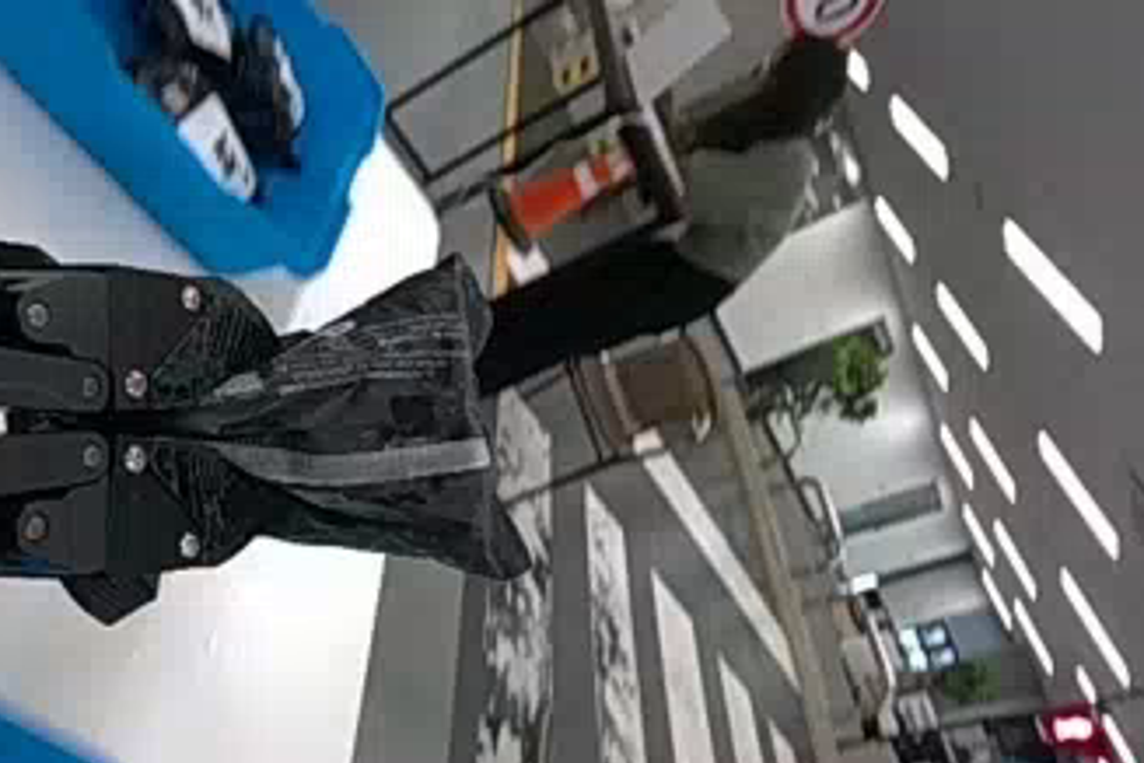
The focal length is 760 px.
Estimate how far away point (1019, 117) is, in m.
3.91
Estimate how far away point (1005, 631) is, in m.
6.05
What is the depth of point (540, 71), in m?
4.48
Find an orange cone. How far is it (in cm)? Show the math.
Pixel: (540, 201)
Edge pixels: (501, 226), (604, 154)
Span in the image = √((604 - 501)² + (226 - 154)²) = 126 px
Real span ≈ 51.6 cm
Distance from the camera = focal length · real span / span in the image = 760 · 51.6 / 126 = 311.2 cm
